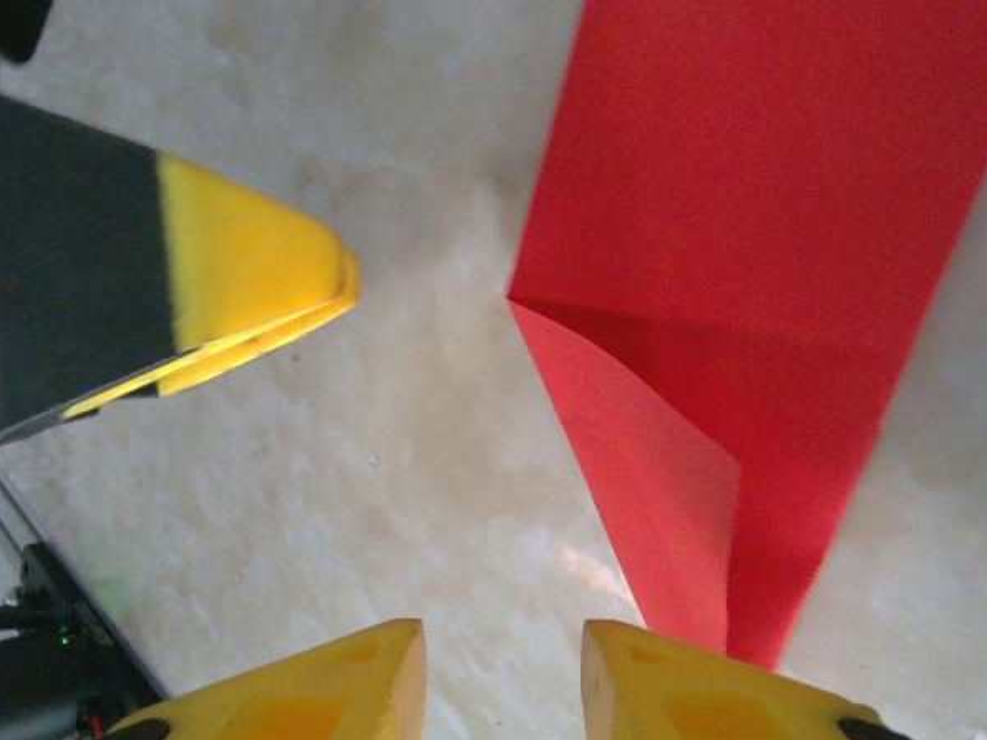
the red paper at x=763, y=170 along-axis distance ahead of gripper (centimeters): 8.4
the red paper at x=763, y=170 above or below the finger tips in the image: above
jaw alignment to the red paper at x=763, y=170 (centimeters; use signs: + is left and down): -5.8, -5.7
